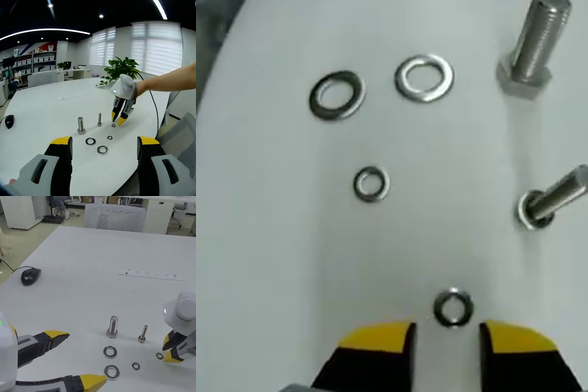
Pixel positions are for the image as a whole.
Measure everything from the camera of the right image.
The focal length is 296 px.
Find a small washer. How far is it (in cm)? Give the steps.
Position in the image: (455, 306)
Endpoints: (432, 308), (473, 308)
Size in the image = 473 − 432 = 41 px
Real size ≈ 1.9 cm
Distance = focal length × real size / size in the image = 296 × 1.9 / 41 = 13.7 cm
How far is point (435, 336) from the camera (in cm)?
12.8
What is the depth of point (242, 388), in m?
0.12
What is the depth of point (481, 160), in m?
0.15
